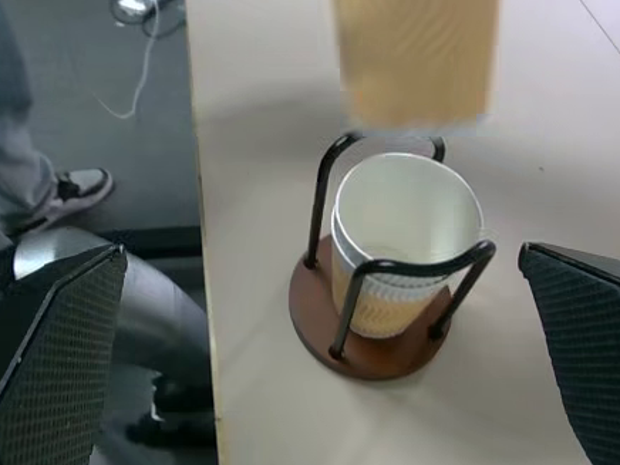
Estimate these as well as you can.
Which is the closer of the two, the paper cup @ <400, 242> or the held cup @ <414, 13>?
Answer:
held cup
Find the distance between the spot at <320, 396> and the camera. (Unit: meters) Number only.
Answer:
0.343
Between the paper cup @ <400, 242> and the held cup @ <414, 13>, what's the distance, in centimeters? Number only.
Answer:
14.0
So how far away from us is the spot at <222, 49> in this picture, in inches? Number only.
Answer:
19.7
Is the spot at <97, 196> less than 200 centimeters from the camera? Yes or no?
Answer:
yes
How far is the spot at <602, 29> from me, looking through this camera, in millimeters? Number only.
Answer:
549
